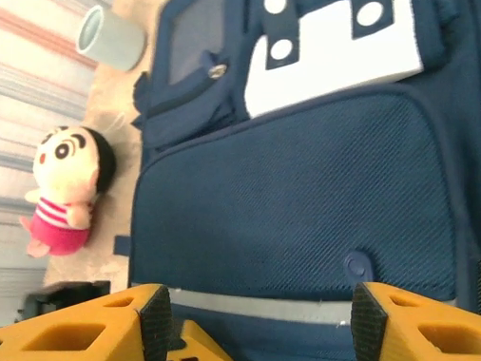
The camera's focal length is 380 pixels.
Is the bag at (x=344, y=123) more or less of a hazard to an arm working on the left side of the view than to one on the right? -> less
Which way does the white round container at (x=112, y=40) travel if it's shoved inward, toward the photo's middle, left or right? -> right
